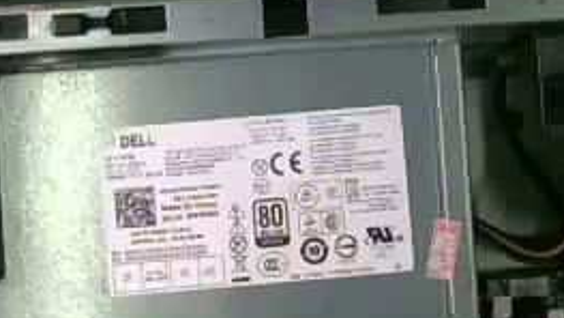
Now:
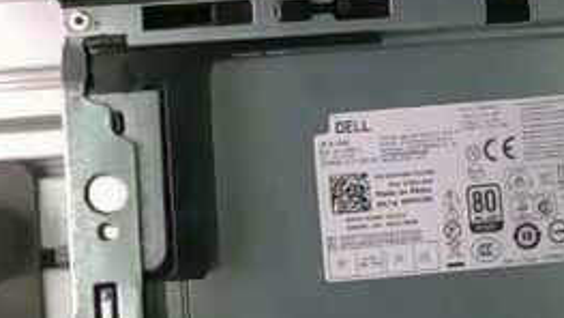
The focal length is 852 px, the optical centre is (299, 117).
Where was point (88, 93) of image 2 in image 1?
out of view
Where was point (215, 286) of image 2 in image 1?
[0, 301]
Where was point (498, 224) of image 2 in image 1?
[285, 239]
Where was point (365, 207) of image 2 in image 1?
[150, 221]
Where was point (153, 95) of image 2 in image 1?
out of view
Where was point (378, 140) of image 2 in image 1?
[163, 154]
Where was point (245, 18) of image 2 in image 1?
[22, 32]
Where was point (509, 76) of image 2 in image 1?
[296, 89]
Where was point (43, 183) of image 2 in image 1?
out of view
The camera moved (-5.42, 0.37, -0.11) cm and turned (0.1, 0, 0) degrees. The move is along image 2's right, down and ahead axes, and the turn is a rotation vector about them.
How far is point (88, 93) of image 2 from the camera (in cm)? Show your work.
Match in image 1: out of view, so can't triangulate
Depth ≈ 20.2 cm
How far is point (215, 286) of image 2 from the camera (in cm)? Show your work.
Match in image 1: (0, 301)
Lens distortion: small
Without the rotation = (0, 301) rotated by (-0.1, 0, 0) degrees = (0, 303)
Parallax in x = 0 - 215 = -215 px
Pixels from centre = 0 - 299 = -299 px
Depth = (focal length * move right - pixels from centre * move ahead) / parallax = (852 * (-5.42) - (-299) * (-0.11)) / (-215) = (-4617.84 - 32.89) / (-215) = -4650.73 / (-215) = 21.6 cm
